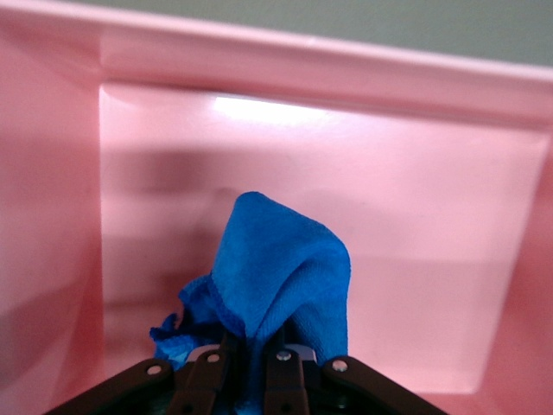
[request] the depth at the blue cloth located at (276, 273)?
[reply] 14 cm
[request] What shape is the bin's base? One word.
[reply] Rectangular
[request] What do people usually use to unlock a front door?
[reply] A key
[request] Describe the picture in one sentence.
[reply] A black gripper holds a crumpled blue cloth over an otherwise empty pink bin.
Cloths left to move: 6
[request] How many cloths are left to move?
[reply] 6 cloths
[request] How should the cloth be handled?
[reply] Grip a fold firmly and lift.
